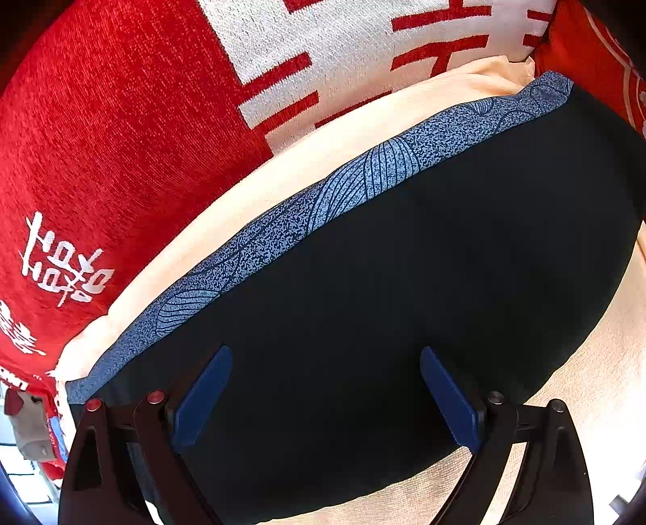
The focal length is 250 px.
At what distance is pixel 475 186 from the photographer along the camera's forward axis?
0.399 ft

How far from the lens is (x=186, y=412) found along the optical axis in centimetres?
6.5

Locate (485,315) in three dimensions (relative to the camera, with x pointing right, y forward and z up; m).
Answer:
(0.084, 0.108, -0.021)

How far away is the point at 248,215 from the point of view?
17.6 centimetres

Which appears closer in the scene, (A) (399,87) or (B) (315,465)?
(B) (315,465)

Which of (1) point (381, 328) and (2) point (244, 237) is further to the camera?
(2) point (244, 237)

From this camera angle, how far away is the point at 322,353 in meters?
0.130

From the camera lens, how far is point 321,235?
0.475ft

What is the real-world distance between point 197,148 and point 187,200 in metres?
0.053

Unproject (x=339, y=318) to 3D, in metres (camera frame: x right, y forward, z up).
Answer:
(0.008, 0.132, -0.024)

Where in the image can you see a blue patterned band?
[363,174]

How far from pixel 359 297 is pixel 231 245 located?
9.2 cm

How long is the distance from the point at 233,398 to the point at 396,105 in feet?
0.786

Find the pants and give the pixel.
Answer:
(424, 303)

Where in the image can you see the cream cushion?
[598, 364]

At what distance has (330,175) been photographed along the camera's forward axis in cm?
14.6

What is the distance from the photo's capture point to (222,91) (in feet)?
0.372

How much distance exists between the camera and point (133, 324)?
183 mm

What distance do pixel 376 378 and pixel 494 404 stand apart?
6.6cm

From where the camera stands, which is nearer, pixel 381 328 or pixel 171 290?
pixel 381 328
